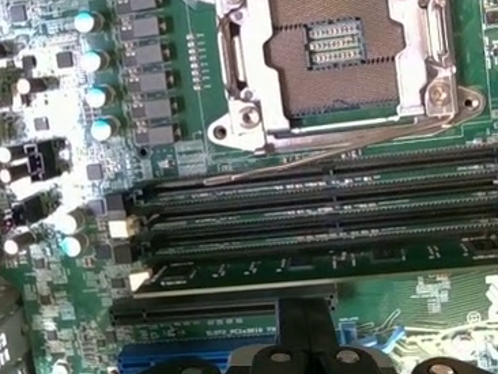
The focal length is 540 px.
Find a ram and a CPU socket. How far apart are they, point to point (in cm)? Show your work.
Ram: at (331, 250), depth ≈ 20.4 cm
CPU socket: at (334, 37), depth ≈ 19.9 cm
Gap in the image plane ≈ 8.1 cm
Depth gap = 20.4 − 19.9 = 0.5 cm
Straight-line distance = √(gap in the image plane² + depth gap²) = √(8.1² + 0.5²) = 8.1 cm
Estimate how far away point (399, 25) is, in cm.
19.3
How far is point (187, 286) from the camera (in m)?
0.189
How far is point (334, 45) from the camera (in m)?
0.199
